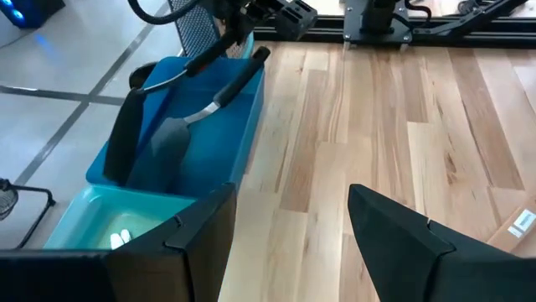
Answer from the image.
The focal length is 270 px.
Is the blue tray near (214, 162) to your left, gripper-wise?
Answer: yes
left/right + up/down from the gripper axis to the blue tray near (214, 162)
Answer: 9.5 centimetres left and 9.8 centimetres down
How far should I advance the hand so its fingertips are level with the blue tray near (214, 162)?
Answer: roughly 28.6 centimetres
